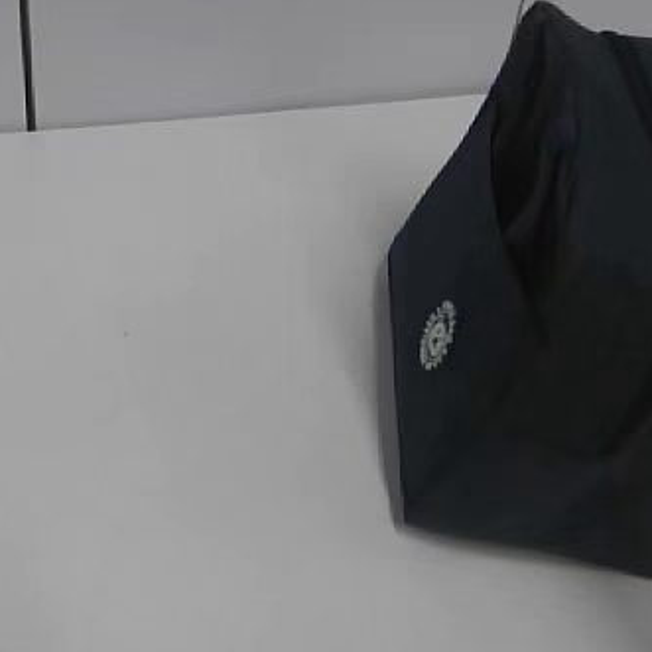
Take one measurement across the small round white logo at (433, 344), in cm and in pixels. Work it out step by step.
Actual size ≈ 3.2 cm
Edges: (426, 368), (448, 303)
Apparent size = √((448 - 426)² + (368 - 303)²) = 69 px
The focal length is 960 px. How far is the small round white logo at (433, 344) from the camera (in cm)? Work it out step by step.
Distance = focal length · actual size / apparent size = 960 · 3.2 / 69 = 44.5 cm
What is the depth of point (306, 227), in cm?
56.5
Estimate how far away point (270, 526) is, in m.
0.427
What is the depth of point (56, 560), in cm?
41.4
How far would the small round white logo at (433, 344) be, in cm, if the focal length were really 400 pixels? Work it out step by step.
Distance = focal length · actual size / apparent size = 400 · 3.2 / 69 = 18.6 cm
